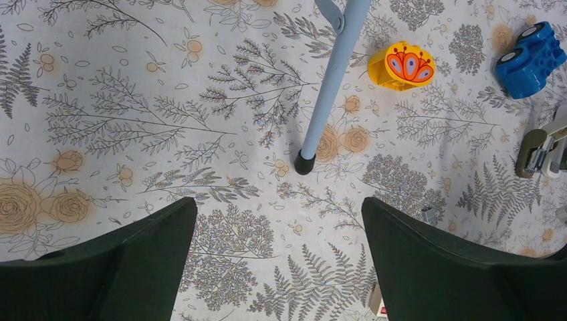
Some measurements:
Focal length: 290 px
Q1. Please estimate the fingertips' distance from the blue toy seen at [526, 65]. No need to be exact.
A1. About 37 cm.

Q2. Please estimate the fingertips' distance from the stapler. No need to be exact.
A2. About 42 cm.

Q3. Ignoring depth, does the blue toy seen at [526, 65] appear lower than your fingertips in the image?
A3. No.

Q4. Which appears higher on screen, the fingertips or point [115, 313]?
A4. The fingertips.

